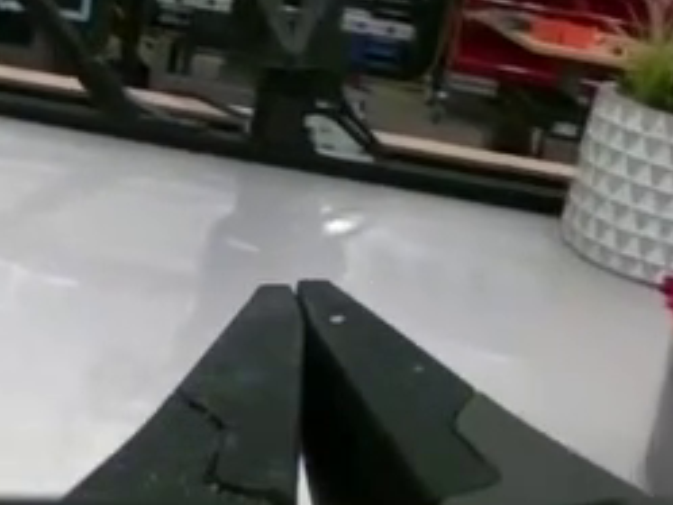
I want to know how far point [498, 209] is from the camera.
764 millimeters
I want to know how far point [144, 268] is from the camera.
522 millimeters
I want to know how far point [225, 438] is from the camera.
67 millimeters
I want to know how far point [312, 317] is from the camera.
95 millimeters
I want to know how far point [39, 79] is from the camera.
812 millimeters
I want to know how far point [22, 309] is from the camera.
447 millimeters
